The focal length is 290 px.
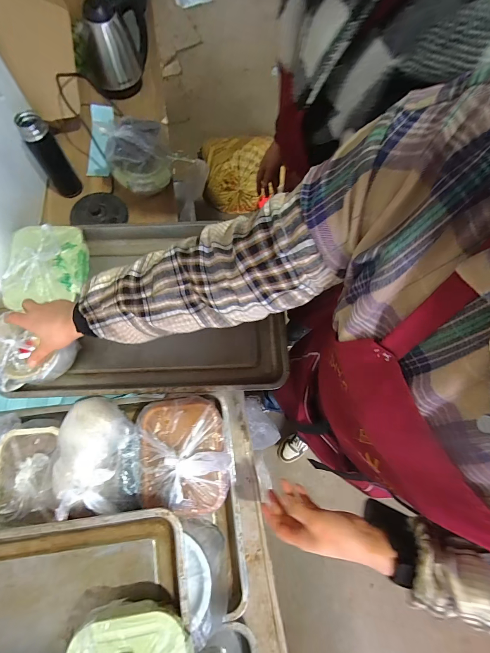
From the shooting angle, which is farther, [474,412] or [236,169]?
[236,169]

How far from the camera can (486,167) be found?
0.542 feet

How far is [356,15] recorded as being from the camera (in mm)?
308

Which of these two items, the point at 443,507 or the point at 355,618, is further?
the point at 355,618

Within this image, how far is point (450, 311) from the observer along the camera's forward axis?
0.673 ft

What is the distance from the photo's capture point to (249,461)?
0.551 metres

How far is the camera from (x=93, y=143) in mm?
791

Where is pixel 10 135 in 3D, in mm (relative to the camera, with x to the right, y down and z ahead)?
(-548, -439, 683)

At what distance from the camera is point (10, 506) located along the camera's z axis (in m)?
0.438

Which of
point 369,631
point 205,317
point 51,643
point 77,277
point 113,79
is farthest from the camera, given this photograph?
point 369,631

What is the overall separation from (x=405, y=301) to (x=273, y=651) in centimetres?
61.9

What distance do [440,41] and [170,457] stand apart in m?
0.582

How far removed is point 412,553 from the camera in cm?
32.6

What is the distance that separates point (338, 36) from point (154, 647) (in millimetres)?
719

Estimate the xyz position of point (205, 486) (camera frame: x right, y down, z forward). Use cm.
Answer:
(-7.0, 27.6, 47.3)

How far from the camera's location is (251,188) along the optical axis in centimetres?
160.1

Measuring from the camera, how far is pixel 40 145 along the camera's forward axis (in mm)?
684

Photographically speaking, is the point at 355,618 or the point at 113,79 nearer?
the point at 113,79

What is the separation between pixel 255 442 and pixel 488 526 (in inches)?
31.02

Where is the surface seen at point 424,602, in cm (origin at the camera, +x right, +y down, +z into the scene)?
(18.4, 28.8, 29.2)

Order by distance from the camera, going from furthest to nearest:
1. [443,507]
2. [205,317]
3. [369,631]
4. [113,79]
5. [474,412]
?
1. [369,631]
2. [113,79]
3. [205,317]
4. [443,507]
5. [474,412]

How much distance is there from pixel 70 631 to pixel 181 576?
0.179m

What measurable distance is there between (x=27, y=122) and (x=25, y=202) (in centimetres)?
17.2
